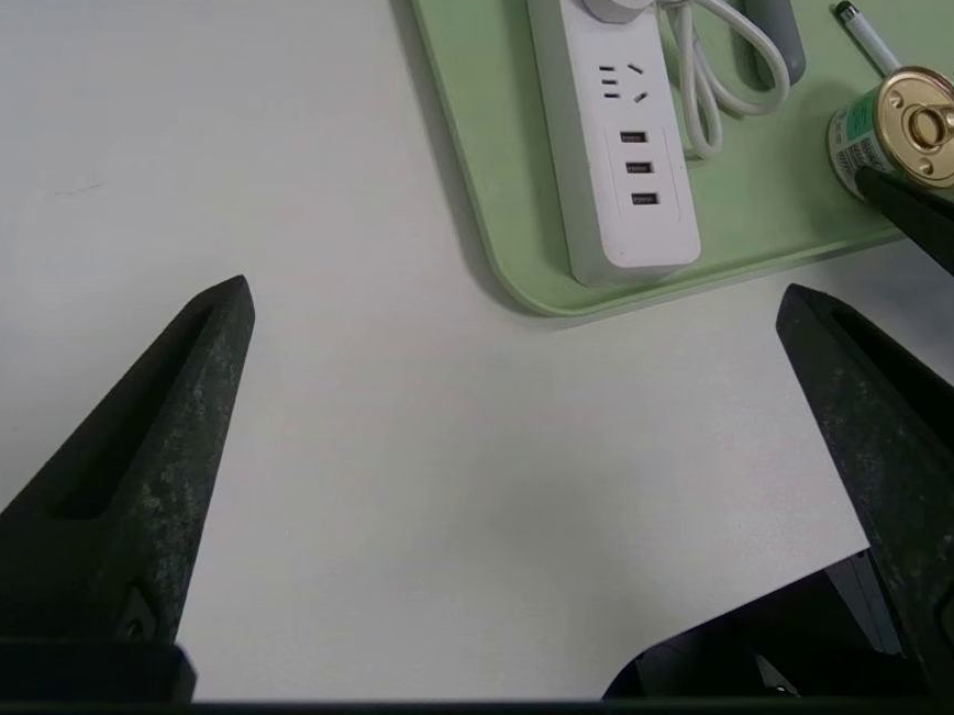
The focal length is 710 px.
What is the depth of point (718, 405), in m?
0.327
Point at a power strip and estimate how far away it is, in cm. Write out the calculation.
Pixel: (608, 98)
Endpoints: (545, 108), (670, 87)
Span in the image = sqrt((670 - 545)**2 + (108 - 87)**2) = 127 px
Physical span ~ 5.5 cm
Distance from the camera = focal length * physical span / span in the image = 710 * 5.5 / 127 = 30.7 cm
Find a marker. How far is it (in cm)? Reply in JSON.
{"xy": [852, 19], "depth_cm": 39.1}
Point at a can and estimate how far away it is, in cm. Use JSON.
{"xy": [901, 131], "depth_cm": 34.5}
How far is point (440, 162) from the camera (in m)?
0.309
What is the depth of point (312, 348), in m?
0.278
